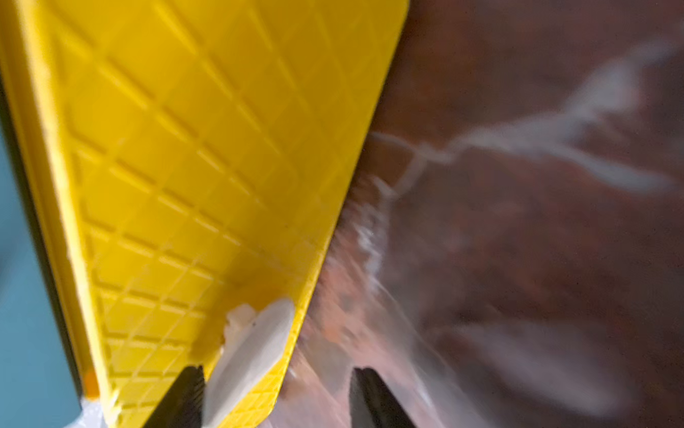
**Question:** Is the spot at pixel 373,308 or the spot at pixel 417,96 the nearer one?
**Answer:** spot at pixel 417,96

**Question:** What's the range from the camera to the spot at pixel 551,226 in meters? Just the number.
**Answer:** 0.073

**Question:** How far are the spot at pixel 474,119 and the spot at pixel 487,111 from each other in meters? Just the number.
**Answer:** 0.003

**Question:** distance from camera to the spot at pixel 487,111 in meters? Just the number.
**Answer:** 0.075

**Question:** What is the distance between the camera and the spot at pixel 518,387 in meters? Just the number.
**Answer:** 0.087

**Question:** distance camera the spot at pixel 474,119
Report lengths in meters. Just the number.
**Answer:** 0.077

